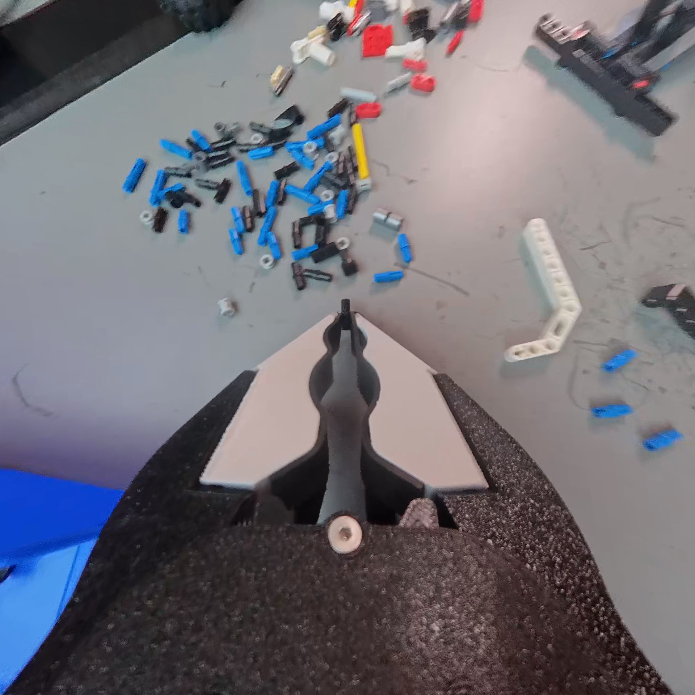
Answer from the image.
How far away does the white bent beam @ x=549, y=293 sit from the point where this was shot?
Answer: approximately 15.4 cm
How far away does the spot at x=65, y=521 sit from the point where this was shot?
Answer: approximately 9.6 cm
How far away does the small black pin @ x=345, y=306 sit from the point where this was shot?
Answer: approximately 15.4 cm
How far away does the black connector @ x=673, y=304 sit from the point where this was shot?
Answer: approximately 13.8 cm
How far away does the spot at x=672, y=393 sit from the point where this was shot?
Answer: approximately 14.0 cm
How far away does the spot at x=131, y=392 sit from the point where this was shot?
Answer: approximately 16.3 cm
